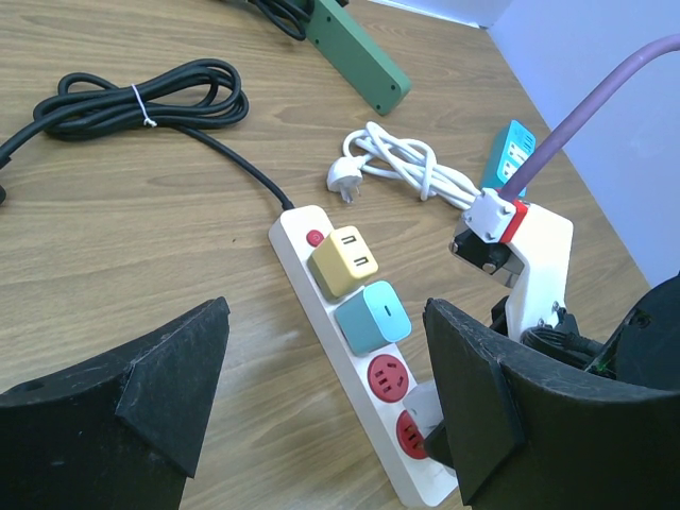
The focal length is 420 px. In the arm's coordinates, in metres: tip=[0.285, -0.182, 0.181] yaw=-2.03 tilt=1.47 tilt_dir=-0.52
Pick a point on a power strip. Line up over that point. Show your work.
Power strip: at (421, 482)
Spot straight below the gripper: (218, 407)
Offset right in the picture ≈ 0.144 m
Offset up in the picture ≈ -0.043 m
Picture right, in the arm's axes = (cos(yaw), sin(yaw)) = (cos(-2.03), sin(-2.03)) = (-0.443, -0.896)
Picture up, in the arm's axes = (-sin(yaw), cos(yaw)) = (0.896, -0.443)
Move = offset right * picture right + offset up * picture up = 0.144 * (-0.443, -0.896) + (-0.043) * (0.896, -0.443) = (-0.102, -0.110) m
Target = tip + move = (0.285, -0.182) + (-0.102, -0.110) = (0.183, -0.292) m
Distance to move = sqrt((-0.102)^2 + (-0.110)^2) = 0.150 m
Lined up before moving (within 0.02 m)? 0.150 >= 0.02, so no
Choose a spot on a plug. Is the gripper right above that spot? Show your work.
Plug: at (343, 181)
Spot straight below the gripper: (218, 407)
Offset right in the picture ≈ 0.079 m
Offset up in the picture ≈ 0.212 m
Picture right, in the arm's axes = (cos(yaw), sin(yaw)) = (cos(-2.03), sin(-2.03)) = (-0.443, -0.896)
Picture up, in the arm's axes = (-sin(yaw), cos(yaw)) = (0.896, -0.443)
Move = offset right * picture right + offset up * picture up = 0.079 * (-0.443, -0.896) + 0.212 * (0.896, -0.443) = (0.155, -0.165) m
Target = tip + move = (0.285, -0.182) + (0.155, -0.165) = (0.440, -0.347) m
Distance to move = sqrt(0.155^2 + (-0.165)^2) = 0.226 m
Lined up (within 0.02 m)? 0.226 >= 0.02, so no
